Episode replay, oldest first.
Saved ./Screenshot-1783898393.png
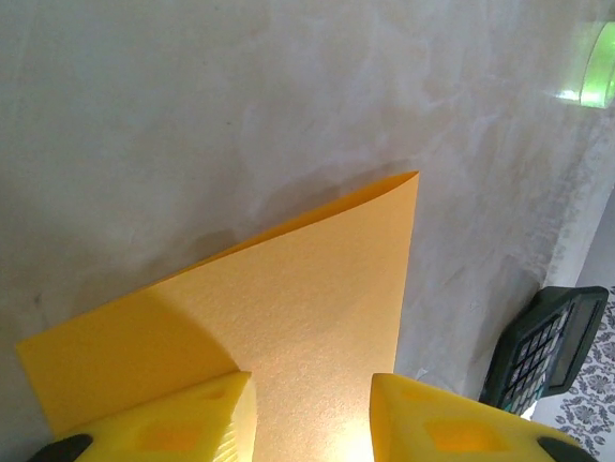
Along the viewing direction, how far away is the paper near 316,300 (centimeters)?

Seen from the camera, the paper near 316,300 lies at a depth of 10.1cm.

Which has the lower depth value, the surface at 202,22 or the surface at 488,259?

Comparing the surface at 202,22 and the surface at 488,259, the smaller distance from the camera belongs to the surface at 202,22.

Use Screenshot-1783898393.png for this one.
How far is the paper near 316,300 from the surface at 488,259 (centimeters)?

distance from the paper near 316,300 to the surface at 488,259 is roughly 13.8cm

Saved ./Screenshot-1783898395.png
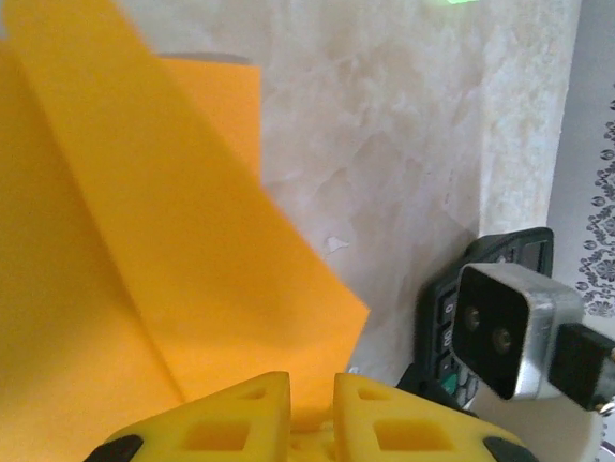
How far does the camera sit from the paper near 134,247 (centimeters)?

The scene depth at the paper near 134,247 is 10.1cm.

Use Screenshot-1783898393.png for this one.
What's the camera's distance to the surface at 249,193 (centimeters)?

The distance between the lens and the surface at 249,193 is 7.8cm.

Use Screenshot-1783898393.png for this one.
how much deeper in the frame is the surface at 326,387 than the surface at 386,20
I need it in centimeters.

The distance from the camera to the surface at 326,387 exceeds that to the surface at 386,20 by 2.7cm.

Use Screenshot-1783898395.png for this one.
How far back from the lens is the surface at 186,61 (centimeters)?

The surface at 186,61 has a depth from the camera of 10.9cm.

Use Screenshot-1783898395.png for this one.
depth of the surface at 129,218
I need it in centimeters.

The surface at 129,218 appears at a camera distance of 9.9cm.

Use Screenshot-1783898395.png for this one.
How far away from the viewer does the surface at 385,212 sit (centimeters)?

The surface at 385,212 appears at a camera distance of 20.3cm.

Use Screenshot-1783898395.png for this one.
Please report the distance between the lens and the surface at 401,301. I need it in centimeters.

The distance between the lens and the surface at 401,301 is 23.3cm.

